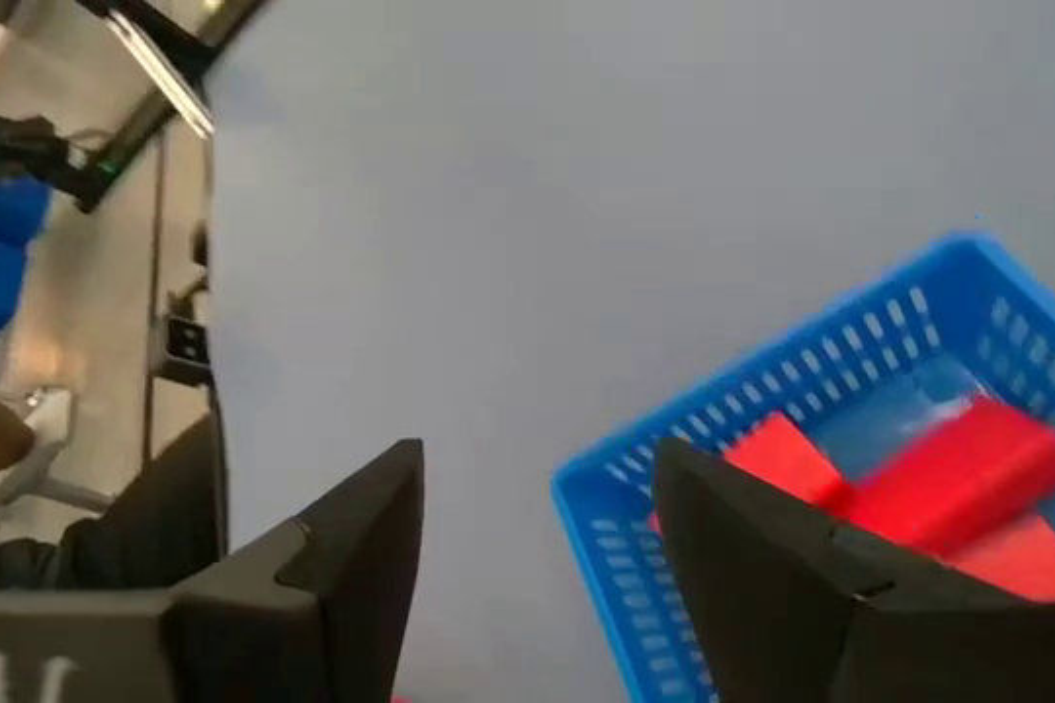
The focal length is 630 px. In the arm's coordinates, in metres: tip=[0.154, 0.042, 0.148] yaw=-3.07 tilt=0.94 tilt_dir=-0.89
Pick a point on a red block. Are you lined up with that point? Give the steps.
Red block: at (968, 479)
Where the gripper would land, going straight down: (797, 535)
Offset right in the image: about 0.059 m
Offset up in the image: about 0.011 m
Image right, in the arm's axes = (cos(yaw), sin(yaw)) = (cos(-3.07), sin(-3.07)) = (-0.997, -0.072)
Image up, in the arm's axes = (-sin(yaw), cos(yaw)) = (0.072, -0.997)
Move = offset right * image right + offset up * image up = 0.059 * (-0.997, -0.072) + 0.011 * (0.072, -0.997) = (-0.058, -0.015) m
Goal = tip + move = (0.154, 0.042) + (-0.058, -0.015) = (0.096, 0.027) m
Distance to move = sqrt((-0.058)^2 + (-0.015)^2) = 0.060 m
Lined up (within 0.02 m)? 0.060 >= 0.02, so no
